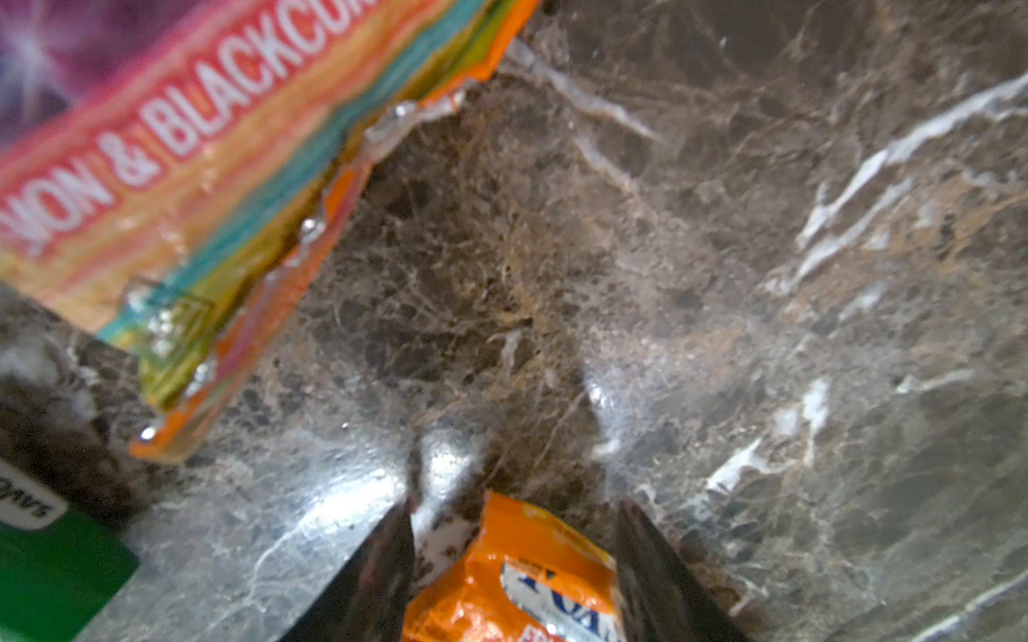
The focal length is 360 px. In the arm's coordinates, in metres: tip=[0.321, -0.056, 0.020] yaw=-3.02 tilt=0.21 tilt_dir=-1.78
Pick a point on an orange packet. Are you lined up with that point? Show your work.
Orange packet: pixel (517, 588)
Spot straight below the gripper: (509, 522)
Offset right in the image ≈ 0.001 m
Offset up in the image ≈ -0.008 m
Image right, in the arm's axes = (cos(yaw), sin(yaw)) = (cos(-3.02), sin(-3.02)) = (-0.993, -0.121)
Image up, in the arm's axes = (-sin(yaw), cos(yaw)) = (0.121, -0.993)
Move = offset right × image right + offset up × image up = 0.001 × (-0.993, -0.121) + (-0.008) × (0.121, -0.993) = (-0.002, 0.008) m
New position = tip + move = (0.321, -0.056) + (-0.002, 0.008) = (0.319, -0.048) m
Distance to move = √((-0.002)² + 0.008²) = 0.008 m
Lined up (within 0.02 m)? 0.008 < 0.02, so yes
